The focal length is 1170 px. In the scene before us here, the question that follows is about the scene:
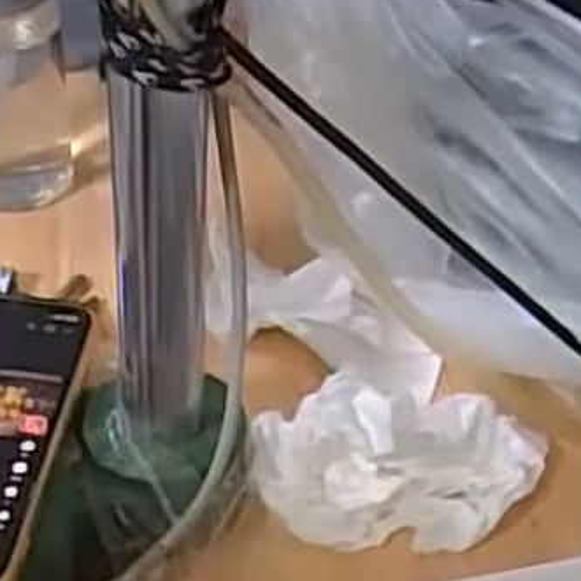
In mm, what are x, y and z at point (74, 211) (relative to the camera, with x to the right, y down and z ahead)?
(-120, -44, 658)

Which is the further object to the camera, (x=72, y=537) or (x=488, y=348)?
(x=488, y=348)

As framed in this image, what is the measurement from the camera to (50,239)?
24.92 inches

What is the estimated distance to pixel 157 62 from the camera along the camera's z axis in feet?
1.129

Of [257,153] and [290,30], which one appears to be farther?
[257,153]

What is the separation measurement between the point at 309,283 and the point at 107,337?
10.5cm

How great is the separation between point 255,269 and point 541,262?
0.494 ft

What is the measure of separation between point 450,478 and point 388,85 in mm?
179

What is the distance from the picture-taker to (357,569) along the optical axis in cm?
46.9

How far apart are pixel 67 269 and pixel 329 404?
0.740 feet

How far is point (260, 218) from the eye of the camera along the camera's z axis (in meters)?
0.650

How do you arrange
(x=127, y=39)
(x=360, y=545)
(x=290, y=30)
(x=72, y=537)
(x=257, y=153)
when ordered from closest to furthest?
1. (x=127, y=39)
2. (x=72, y=537)
3. (x=360, y=545)
4. (x=290, y=30)
5. (x=257, y=153)

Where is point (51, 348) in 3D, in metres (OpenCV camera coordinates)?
(-0.098, 0.024, 0.480)

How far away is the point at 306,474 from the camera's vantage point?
482 millimetres

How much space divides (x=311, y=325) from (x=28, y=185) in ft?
0.697

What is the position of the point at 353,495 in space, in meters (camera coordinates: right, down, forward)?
(0.026, 0.085, 0.477)

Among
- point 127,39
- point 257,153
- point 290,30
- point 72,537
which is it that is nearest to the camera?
point 127,39

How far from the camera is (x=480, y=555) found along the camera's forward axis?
47.9 cm

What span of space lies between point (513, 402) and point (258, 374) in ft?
0.420

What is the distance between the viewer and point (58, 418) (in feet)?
1.474

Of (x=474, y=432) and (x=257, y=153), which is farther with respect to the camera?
(x=257, y=153)

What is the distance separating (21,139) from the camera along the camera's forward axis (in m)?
0.696

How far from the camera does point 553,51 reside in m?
0.459
